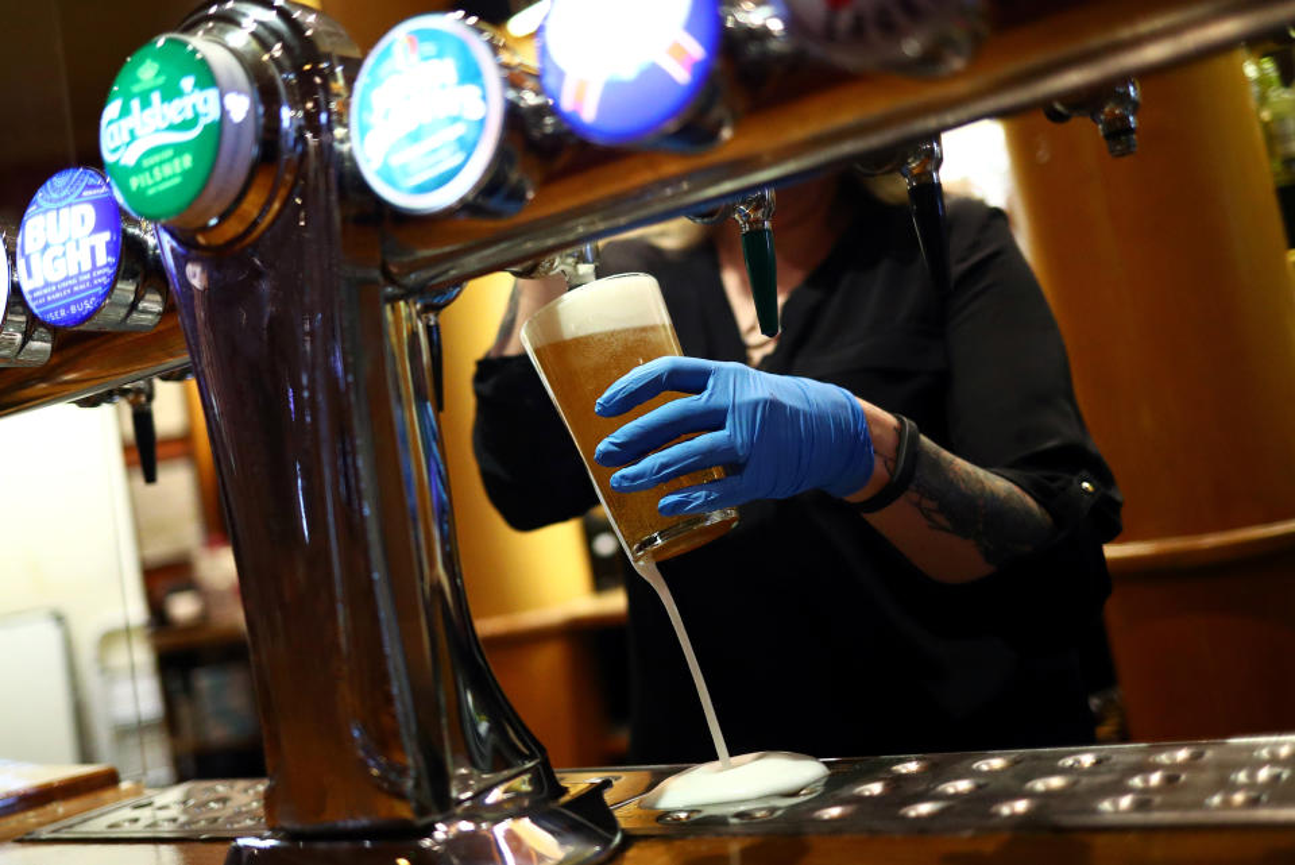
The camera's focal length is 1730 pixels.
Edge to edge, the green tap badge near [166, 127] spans 9 centimetres.
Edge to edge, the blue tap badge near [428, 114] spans 9 centimetres.
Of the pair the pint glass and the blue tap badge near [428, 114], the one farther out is the pint glass.
